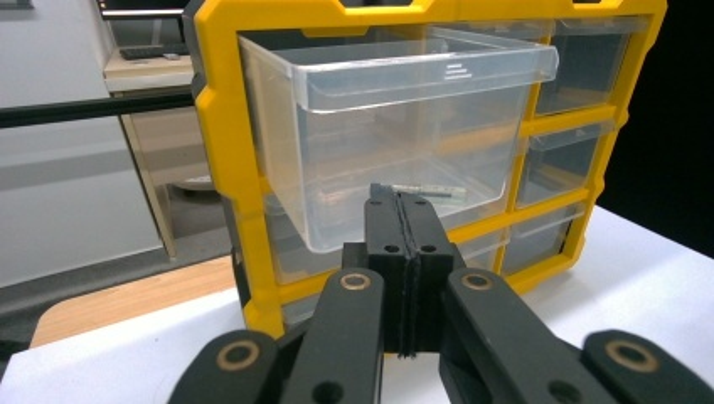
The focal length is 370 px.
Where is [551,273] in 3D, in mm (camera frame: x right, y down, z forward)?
(238, 88, 443)

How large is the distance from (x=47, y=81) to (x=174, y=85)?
326 millimetres

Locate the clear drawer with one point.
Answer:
[396,127]

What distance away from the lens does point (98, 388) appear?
335 mm

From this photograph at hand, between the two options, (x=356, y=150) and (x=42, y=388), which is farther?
(x=42, y=388)

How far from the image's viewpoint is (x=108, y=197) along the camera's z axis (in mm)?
1256

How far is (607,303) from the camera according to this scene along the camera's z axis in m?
0.419

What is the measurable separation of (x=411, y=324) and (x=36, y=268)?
1.655m

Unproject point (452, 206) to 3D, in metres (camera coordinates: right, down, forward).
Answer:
(0.049, 0.003, 0.188)

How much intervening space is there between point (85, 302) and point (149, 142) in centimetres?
94.1

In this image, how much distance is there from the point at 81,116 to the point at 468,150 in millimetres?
1025

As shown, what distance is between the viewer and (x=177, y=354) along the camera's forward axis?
1.201 ft

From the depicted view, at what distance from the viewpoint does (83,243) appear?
1.294 m

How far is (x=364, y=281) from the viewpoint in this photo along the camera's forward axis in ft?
0.248

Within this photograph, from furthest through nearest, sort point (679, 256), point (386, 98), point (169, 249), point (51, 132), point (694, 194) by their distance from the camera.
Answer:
point (169, 249)
point (51, 132)
point (694, 194)
point (679, 256)
point (386, 98)

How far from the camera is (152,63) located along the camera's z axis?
4.029 feet

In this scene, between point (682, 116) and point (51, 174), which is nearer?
point (682, 116)

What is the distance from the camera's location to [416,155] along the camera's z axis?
166 mm
